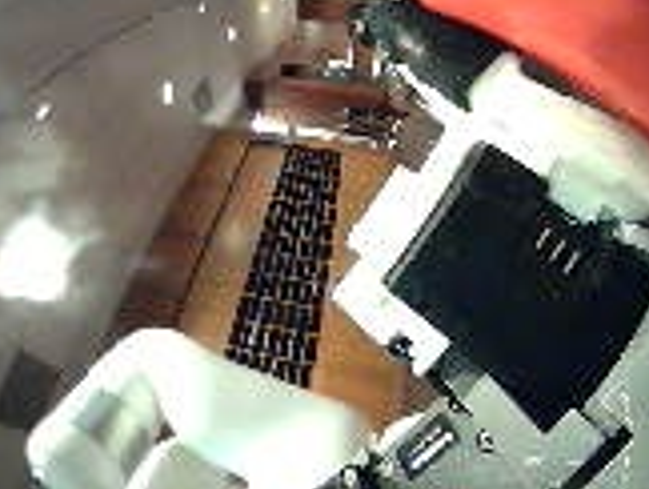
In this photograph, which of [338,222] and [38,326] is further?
[338,222]

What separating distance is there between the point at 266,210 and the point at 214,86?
2.16 m

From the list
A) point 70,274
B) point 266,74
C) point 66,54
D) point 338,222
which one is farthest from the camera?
point 266,74

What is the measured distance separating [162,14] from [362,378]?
4.23 metres

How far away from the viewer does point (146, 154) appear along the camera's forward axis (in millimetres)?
2904

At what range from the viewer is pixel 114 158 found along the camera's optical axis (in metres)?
2.42

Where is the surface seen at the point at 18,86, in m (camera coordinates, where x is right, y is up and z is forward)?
(-1.933, 1.097, 1.223)

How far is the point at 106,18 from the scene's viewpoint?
178.3cm

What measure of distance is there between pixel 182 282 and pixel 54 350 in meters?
1.48

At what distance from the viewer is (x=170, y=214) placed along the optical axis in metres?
3.53

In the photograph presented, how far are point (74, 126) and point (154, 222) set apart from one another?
1.61 metres

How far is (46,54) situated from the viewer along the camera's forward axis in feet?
4.47

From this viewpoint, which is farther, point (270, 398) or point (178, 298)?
point (178, 298)

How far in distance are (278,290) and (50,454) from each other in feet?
10.21

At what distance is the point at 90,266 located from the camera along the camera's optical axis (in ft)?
7.67

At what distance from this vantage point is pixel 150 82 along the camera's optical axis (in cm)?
265.7

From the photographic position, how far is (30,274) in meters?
1.65

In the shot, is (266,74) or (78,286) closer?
(78,286)

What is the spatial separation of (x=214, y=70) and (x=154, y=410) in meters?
4.80

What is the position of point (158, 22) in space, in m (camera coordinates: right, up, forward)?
(-1.619, 2.361, 2.447)

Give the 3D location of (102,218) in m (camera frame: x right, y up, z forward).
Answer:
(-2.069, 0.272, 2.409)

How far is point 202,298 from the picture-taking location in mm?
3040

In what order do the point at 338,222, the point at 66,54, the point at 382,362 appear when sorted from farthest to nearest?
the point at 338,222
the point at 382,362
the point at 66,54
